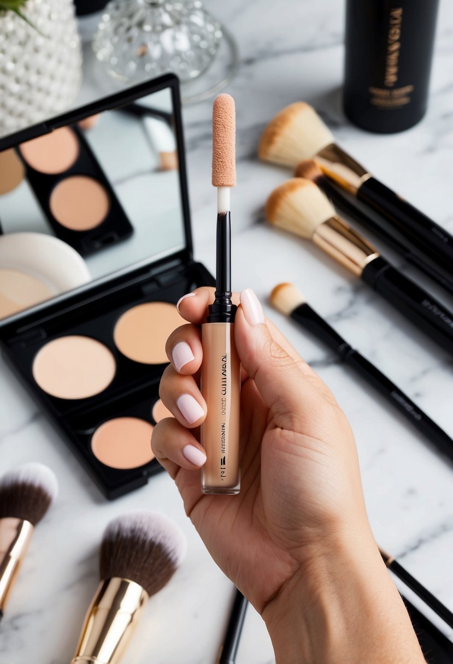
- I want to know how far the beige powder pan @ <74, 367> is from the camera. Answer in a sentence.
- The estimated depth of the beige powder pan @ <74, 367> from the camera is 57.7 centimetres.
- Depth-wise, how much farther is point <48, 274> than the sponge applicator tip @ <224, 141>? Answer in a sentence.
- Compared with the sponge applicator tip @ <224, 141>, point <48, 274> is farther from the lens by 17.2 centimetres.
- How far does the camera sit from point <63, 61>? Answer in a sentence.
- The estimated depth of point <63, 61> from the camera is 62.5 centimetres.
